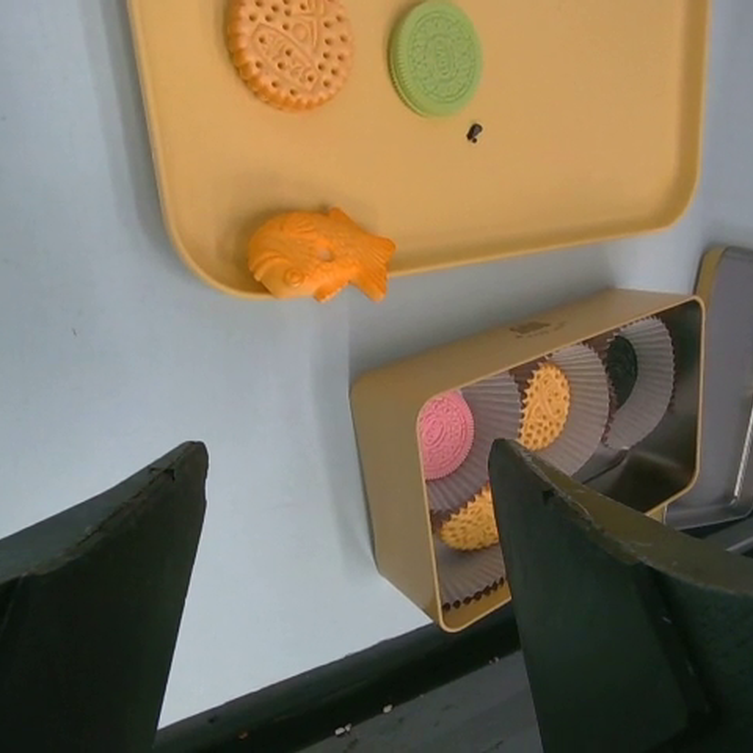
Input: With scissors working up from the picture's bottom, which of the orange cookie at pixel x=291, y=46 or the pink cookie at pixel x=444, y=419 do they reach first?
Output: The pink cookie.
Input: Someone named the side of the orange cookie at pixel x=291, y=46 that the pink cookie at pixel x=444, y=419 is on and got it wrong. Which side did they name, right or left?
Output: Left.
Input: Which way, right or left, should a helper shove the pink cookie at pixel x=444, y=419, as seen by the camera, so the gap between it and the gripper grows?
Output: Right.
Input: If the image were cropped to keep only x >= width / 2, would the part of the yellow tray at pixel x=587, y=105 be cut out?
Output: No.
